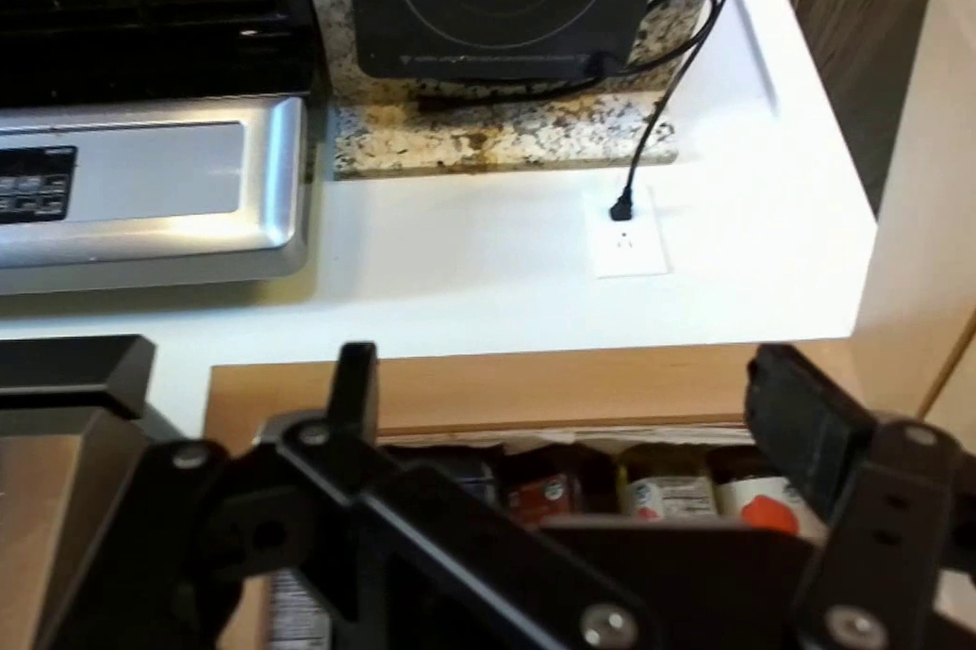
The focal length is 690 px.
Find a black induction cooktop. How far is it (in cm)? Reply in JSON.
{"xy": [449, 24], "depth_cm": 68.3}
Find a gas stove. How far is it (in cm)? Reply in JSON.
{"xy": [72, 106], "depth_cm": 71.5}
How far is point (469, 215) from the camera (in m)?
0.803
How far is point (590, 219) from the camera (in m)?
0.787
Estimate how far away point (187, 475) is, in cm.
10.2
